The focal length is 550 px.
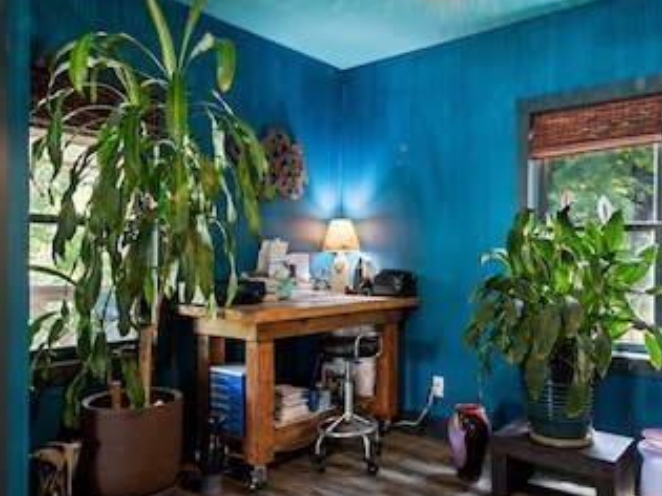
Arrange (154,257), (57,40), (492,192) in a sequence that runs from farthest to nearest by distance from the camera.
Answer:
(492,192) > (57,40) > (154,257)

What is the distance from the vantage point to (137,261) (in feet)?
7.68

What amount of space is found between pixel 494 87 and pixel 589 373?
1966 mm

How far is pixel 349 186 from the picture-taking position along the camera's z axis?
4383mm

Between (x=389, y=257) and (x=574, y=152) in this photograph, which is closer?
(x=574, y=152)

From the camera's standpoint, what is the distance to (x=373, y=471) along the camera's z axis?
3046 mm

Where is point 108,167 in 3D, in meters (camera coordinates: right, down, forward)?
(-0.86, -0.31, 2.28)

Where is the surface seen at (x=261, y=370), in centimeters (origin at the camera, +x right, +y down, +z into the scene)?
(-35, 65, 292)

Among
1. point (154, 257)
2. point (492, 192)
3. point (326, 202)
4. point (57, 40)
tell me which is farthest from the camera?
point (326, 202)

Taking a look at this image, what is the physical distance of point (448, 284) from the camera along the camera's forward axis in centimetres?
374

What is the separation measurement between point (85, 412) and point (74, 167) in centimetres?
108

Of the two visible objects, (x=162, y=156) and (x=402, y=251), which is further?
(x=402, y=251)

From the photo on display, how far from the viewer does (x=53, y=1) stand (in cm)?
294

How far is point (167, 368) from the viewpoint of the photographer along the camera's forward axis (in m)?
3.31

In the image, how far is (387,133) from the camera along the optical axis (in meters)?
4.14

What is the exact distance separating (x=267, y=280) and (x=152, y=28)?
1.62m

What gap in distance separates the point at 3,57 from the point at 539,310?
2.45 metres

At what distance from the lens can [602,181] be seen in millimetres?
3196

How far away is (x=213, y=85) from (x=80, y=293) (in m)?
1.84

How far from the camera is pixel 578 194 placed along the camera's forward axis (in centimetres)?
328

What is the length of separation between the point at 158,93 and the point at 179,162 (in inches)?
51.2

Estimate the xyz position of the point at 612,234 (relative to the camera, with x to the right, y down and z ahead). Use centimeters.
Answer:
(135, -6, 252)

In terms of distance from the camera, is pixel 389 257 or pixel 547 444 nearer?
pixel 547 444
